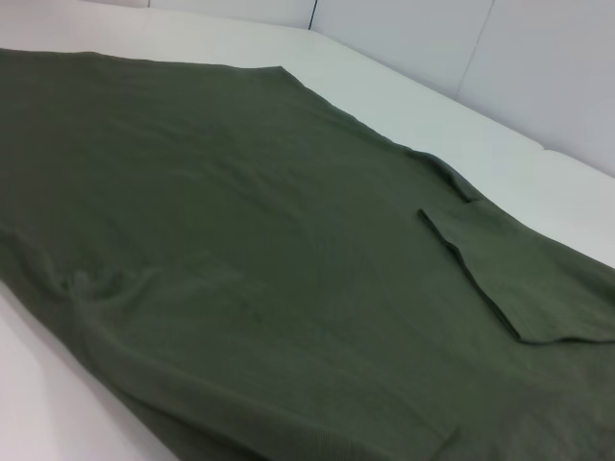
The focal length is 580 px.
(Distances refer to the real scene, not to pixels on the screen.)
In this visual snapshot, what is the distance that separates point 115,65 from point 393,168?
33.6cm

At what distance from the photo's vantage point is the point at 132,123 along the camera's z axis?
547 millimetres

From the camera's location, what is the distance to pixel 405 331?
369 mm

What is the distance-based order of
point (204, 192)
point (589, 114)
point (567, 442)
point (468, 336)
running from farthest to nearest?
point (589, 114), point (204, 192), point (468, 336), point (567, 442)

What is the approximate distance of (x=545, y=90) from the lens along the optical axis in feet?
3.049

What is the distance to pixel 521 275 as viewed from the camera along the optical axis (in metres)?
0.483

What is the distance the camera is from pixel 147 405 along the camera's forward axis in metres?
0.262

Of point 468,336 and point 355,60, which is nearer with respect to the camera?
point 468,336

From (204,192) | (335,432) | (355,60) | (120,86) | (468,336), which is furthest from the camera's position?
(355,60)

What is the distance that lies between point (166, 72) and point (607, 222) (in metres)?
0.546

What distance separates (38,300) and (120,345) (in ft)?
0.178

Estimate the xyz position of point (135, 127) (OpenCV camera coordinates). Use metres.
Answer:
(-0.151, -0.099, 0.540)

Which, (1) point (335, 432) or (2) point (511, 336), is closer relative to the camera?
(1) point (335, 432)

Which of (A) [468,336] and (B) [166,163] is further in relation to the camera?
(B) [166,163]

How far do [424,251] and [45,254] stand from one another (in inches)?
11.16

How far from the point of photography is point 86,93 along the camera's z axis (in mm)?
578

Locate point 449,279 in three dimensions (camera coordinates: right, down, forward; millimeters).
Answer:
(113, 34, 446)

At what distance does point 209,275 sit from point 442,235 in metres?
0.230

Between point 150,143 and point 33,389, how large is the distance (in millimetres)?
301

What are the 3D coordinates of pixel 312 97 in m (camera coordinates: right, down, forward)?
(0.016, -0.185, 0.786)

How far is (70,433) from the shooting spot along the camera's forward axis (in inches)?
9.55

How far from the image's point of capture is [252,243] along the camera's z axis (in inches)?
16.32

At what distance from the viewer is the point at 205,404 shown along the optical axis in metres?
0.268
